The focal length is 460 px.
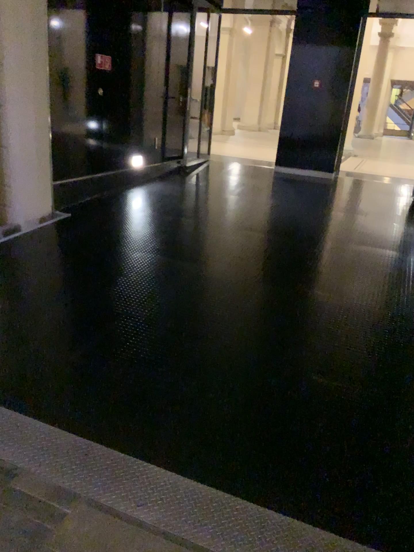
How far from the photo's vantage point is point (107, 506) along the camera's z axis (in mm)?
1764

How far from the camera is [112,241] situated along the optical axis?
14.5 ft

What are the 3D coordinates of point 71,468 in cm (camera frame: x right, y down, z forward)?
(-57, 83, 192)

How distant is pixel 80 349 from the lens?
2.73 m

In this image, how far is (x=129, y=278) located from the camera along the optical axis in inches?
145

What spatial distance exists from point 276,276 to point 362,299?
0.73 meters

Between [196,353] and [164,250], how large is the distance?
1707 millimetres

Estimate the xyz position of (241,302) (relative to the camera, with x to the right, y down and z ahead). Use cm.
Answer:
(26, 24, 344)

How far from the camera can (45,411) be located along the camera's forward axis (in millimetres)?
2217

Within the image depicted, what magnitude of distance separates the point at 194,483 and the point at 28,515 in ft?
2.10

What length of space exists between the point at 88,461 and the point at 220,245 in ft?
9.12

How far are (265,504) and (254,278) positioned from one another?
7.23 ft

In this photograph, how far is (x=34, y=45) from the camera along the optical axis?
4441 millimetres

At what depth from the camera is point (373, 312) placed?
3.37 m

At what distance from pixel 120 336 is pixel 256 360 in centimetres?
86

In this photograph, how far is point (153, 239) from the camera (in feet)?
14.9

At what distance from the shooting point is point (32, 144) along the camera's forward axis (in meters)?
4.78

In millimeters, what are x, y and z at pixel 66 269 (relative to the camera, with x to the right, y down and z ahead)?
(-1141, -3, 3756)
